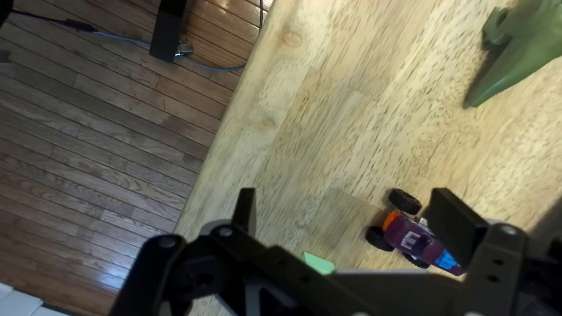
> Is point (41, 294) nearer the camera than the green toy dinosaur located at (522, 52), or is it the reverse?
green toy dinosaur located at (522, 52)
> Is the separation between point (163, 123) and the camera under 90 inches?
Yes.
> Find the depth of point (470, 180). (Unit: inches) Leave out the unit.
11.5
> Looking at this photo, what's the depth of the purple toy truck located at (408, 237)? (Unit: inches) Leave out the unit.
10.1
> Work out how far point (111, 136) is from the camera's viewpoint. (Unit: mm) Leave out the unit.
1199
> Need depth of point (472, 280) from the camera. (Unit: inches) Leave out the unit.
3.3
